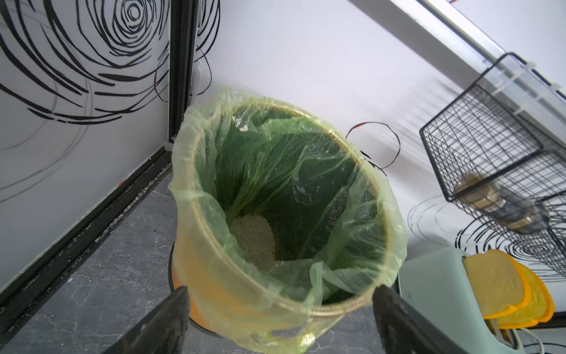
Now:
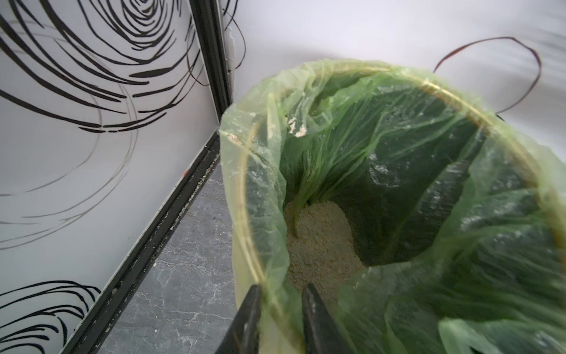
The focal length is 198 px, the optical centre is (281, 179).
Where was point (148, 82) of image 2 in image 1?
[113, 85]
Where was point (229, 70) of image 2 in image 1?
[191, 94]
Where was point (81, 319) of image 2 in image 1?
out of view
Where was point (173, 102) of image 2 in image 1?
[131, 108]
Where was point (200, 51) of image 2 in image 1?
[168, 72]
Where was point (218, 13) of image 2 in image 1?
[193, 46]
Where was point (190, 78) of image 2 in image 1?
[153, 91]
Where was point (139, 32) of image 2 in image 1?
[120, 41]
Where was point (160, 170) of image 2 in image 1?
[96, 173]
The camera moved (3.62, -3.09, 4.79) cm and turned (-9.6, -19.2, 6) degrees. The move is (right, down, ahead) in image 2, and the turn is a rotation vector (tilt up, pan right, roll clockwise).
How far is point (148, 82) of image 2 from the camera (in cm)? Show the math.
In image 1: (113, 85)
Lens distortion: small, but non-square pixels can throw off triangulation
Depth: about 28.1 cm
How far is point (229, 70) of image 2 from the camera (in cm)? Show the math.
In image 1: (191, 94)
Lens distortion: small, but non-square pixels can throw off triangulation
Depth: about 43.2 cm
